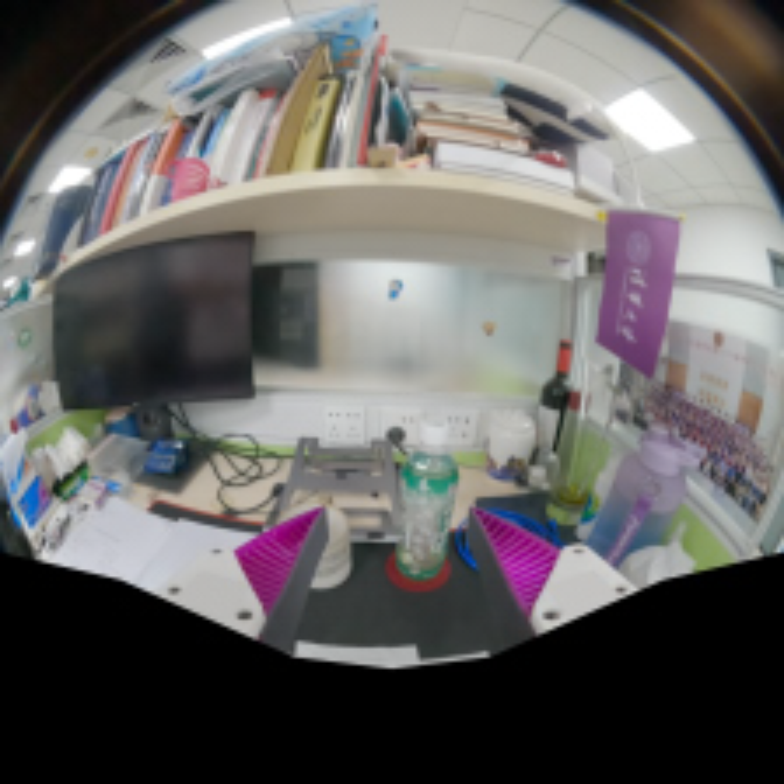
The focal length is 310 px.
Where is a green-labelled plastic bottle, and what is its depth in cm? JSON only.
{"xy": [428, 481], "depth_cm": 28.0}
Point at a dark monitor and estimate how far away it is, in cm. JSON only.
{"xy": [162, 323], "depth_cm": 44.4}
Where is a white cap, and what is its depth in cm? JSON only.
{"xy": [432, 432], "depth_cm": 28.4}
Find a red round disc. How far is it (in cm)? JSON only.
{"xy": [393, 572], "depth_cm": 35.2}
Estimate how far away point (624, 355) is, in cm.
30.0
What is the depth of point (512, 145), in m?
0.288
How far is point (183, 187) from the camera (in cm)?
27.5
